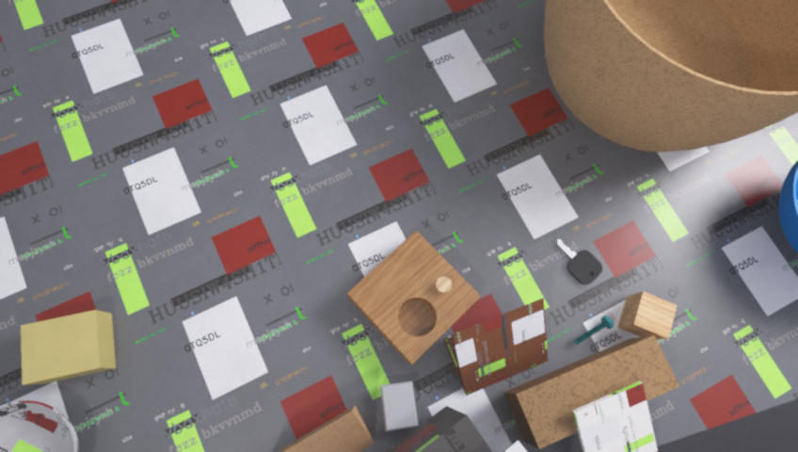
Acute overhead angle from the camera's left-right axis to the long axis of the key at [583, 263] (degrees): 48 degrees
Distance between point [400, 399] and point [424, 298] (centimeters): 8.3 cm
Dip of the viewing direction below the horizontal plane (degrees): 74 degrees
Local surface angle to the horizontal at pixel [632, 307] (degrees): 90 degrees
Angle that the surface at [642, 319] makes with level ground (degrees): 0 degrees
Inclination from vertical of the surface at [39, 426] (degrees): 88 degrees
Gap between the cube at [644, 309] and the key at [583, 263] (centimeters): 3.0 cm
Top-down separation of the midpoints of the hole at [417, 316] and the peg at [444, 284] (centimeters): 3.3 cm
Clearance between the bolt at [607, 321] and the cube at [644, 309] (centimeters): 0.7 cm
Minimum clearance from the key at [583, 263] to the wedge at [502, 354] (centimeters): 5.4 cm
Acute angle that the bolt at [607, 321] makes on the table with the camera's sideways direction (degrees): 30 degrees
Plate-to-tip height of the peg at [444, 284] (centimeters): 0.7 cm
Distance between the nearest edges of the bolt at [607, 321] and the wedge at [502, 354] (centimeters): 2.7 cm
